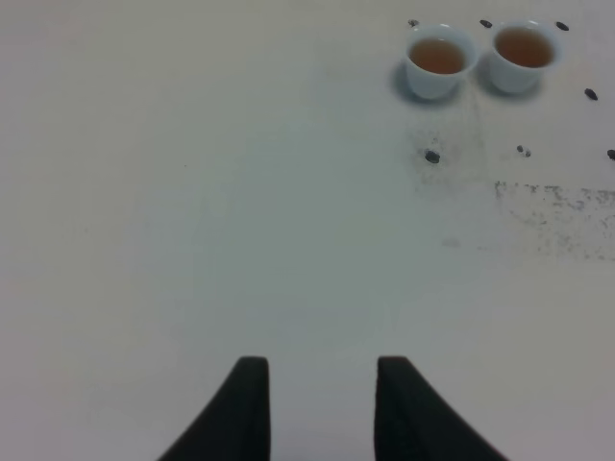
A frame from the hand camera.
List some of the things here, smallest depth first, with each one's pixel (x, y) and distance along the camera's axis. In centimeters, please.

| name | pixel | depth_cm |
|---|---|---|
| black seed | [433, 157] | 44.4 |
| white cup | [427, 85] | 44.7 |
| white cup | [507, 77] | 46.1 |

